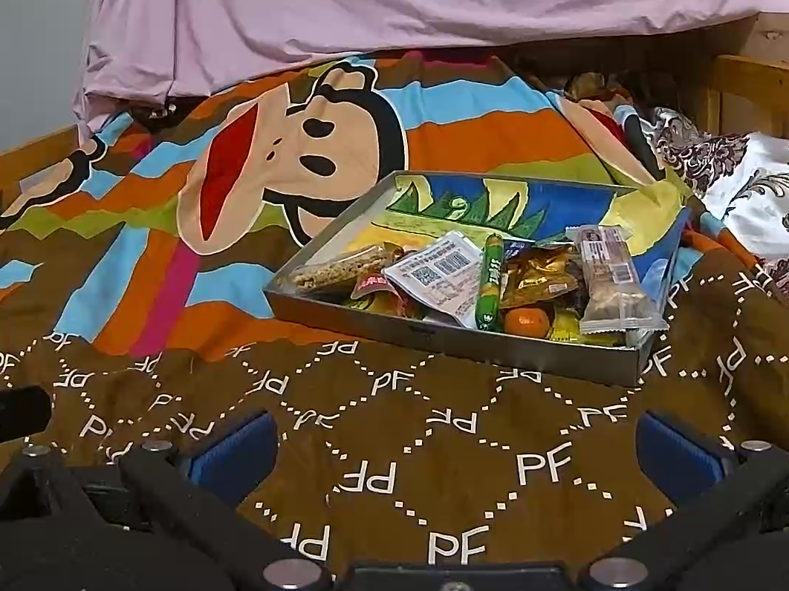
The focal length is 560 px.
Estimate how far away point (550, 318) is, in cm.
40.9
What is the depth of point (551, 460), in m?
0.286
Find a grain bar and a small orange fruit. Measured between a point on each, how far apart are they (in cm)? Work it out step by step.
Grain bar: pixel (343, 269), depth ≈ 47.3 cm
Small orange fruit: pixel (525, 321), depth ≈ 40.1 cm
Difference across the image ≈ 15.2 cm
Depth difference = 47.3 − 40.1 = 7.2 cm
Distance = √(difference across the image² + depth difference²) = √(15.2² + 7.2²) = 16.8 cm
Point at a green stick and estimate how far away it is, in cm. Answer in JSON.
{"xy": [489, 280], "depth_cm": 44.5}
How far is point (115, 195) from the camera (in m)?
0.643
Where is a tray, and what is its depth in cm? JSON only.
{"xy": [451, 343], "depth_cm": 41.1}
